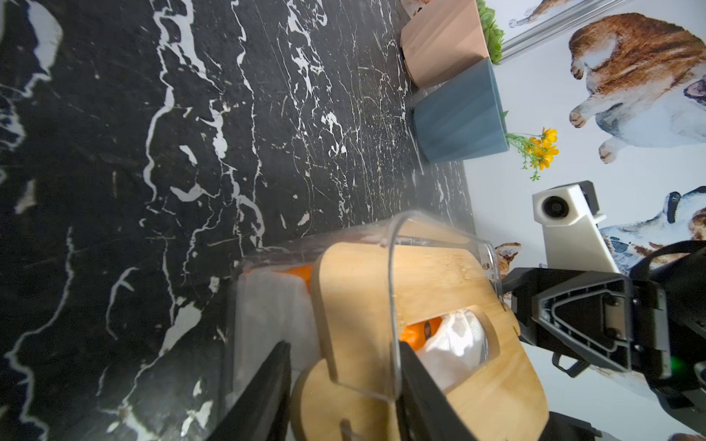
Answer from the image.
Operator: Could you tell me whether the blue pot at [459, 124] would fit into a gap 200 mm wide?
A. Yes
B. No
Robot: A
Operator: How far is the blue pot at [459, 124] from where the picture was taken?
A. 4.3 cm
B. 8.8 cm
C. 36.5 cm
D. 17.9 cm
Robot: C
